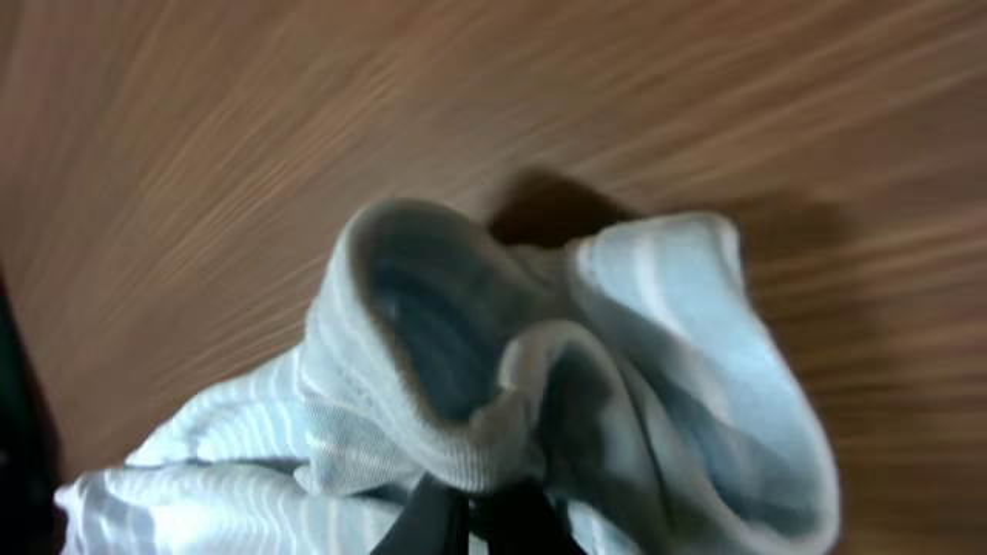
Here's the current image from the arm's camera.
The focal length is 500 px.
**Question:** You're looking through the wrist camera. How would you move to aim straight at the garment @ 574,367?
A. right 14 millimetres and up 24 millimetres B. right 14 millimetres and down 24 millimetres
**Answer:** A. right 14 millimetres and up 24 millimetres

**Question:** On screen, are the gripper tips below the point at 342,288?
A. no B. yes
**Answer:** B. yes

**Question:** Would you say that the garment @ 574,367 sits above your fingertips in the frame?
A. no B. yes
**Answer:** B. yes

